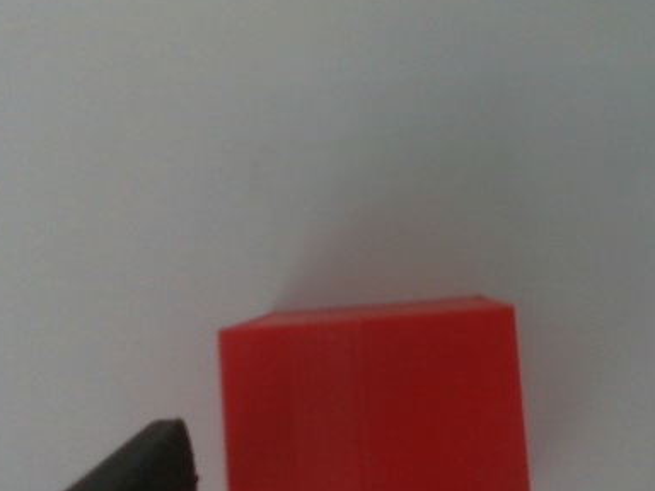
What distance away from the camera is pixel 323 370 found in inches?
5.40

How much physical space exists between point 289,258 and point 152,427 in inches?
2.67

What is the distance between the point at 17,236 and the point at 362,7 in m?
0.093

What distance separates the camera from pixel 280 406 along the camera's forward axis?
0.138 meters

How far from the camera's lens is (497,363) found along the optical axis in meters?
0.137

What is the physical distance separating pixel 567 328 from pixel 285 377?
70 mm

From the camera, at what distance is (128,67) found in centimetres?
18.1

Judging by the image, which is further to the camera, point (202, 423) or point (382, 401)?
point (202, 423)

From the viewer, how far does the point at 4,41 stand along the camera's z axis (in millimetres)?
184

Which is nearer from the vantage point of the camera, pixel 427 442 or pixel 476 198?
pixel 427 442

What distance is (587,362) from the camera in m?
0.170

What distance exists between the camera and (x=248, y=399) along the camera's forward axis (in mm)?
138

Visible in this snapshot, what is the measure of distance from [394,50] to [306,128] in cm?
2.7

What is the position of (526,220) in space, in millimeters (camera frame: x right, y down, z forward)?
(45, -6, 171)

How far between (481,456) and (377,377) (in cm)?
2.4

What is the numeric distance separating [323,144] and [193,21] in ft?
0.129

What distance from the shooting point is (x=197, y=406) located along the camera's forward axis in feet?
0.600

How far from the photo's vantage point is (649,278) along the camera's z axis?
0.550 feet

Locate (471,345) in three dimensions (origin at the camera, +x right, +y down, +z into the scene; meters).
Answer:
(0.026, 0.018, 0.137)

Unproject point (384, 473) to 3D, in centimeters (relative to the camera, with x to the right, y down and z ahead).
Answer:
(1.0, 4.1, 13.6)

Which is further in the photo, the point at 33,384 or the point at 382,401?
the point at 33,384
